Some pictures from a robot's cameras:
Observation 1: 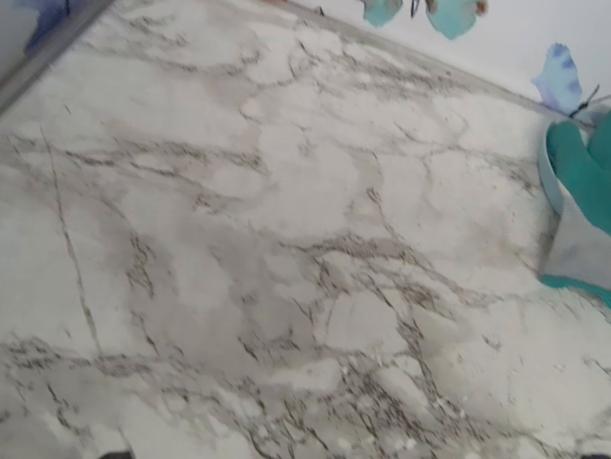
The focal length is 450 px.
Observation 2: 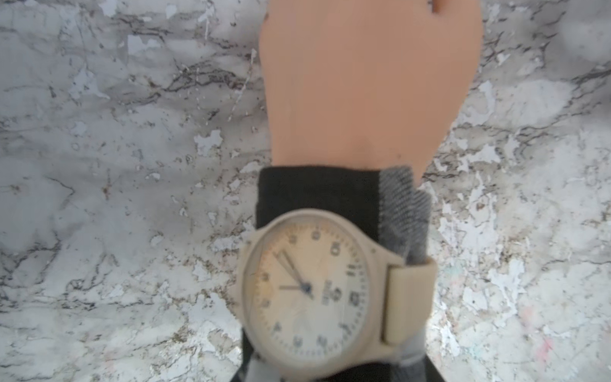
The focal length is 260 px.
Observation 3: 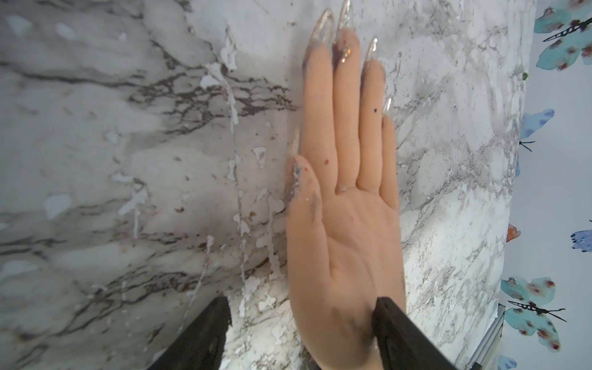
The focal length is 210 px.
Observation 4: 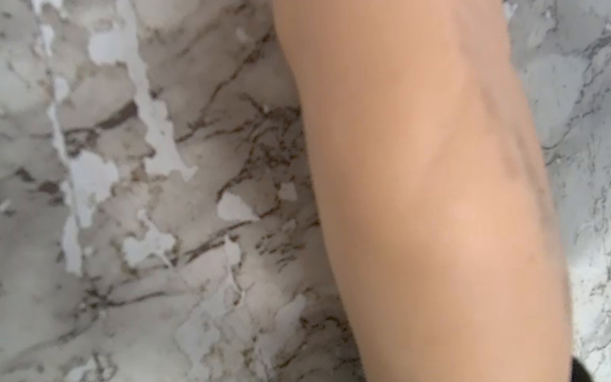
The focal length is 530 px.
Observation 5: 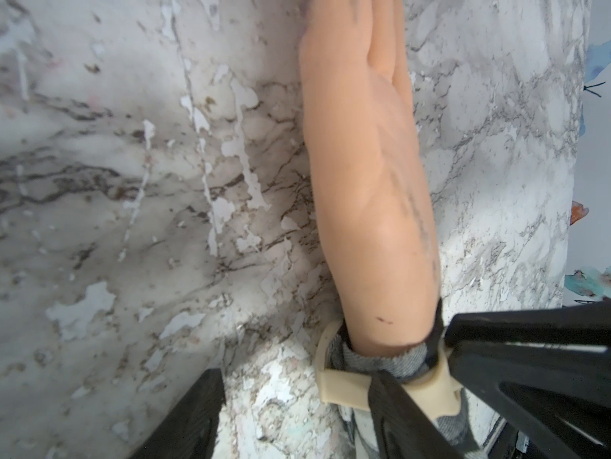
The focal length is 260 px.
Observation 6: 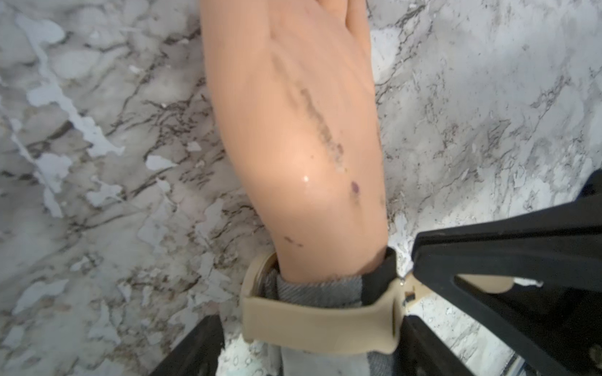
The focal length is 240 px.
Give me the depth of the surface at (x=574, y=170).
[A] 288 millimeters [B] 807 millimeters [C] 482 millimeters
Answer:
A
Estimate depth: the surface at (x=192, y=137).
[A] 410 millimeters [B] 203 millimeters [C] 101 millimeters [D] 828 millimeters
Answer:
C
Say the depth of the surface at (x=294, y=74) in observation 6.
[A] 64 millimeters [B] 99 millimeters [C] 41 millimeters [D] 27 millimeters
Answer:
A
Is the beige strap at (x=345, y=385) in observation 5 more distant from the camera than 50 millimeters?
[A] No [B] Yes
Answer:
B
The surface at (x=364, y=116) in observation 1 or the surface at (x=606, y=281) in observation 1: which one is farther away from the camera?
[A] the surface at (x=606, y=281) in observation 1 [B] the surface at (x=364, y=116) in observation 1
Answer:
B
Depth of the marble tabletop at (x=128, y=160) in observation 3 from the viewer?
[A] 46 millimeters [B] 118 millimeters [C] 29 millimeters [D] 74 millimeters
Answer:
D
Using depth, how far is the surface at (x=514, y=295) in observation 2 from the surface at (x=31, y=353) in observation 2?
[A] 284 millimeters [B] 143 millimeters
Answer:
A
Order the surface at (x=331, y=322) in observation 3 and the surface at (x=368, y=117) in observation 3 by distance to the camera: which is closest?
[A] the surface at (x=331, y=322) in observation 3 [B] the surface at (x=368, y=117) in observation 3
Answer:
A
